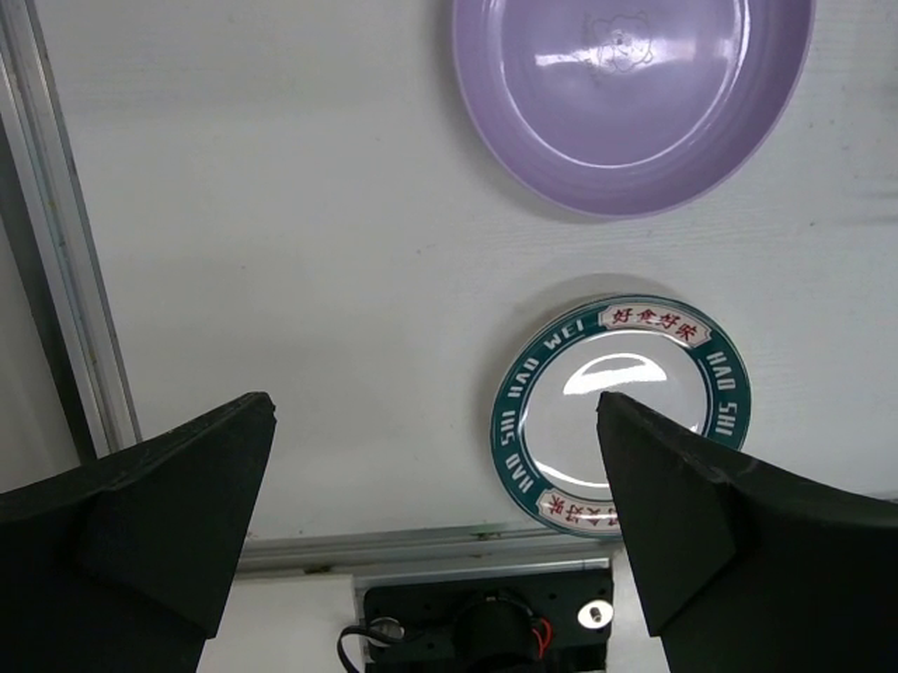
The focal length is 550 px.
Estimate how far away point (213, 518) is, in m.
0.115
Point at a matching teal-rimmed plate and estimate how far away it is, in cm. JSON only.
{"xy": [653, 349], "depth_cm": 36.9}
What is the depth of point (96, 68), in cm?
30.2
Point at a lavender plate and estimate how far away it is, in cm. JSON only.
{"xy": [622, 105], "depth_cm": 32.2}
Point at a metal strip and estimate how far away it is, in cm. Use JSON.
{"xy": [30, 105], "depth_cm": 31.3}
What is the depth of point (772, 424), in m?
0.405
